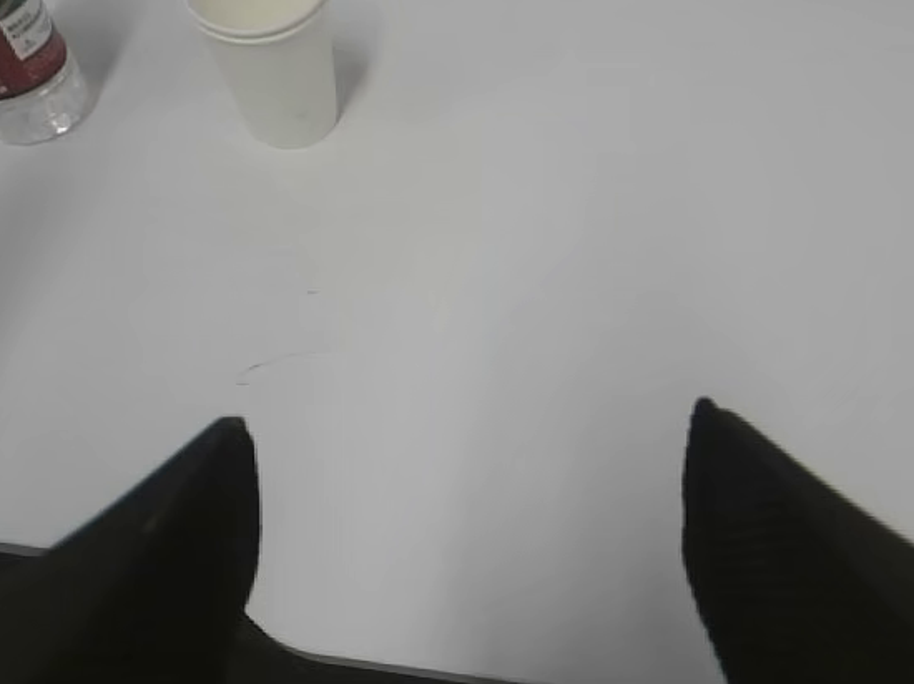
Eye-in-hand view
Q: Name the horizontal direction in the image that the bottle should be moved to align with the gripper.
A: right
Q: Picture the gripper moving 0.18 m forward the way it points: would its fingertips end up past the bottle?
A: no
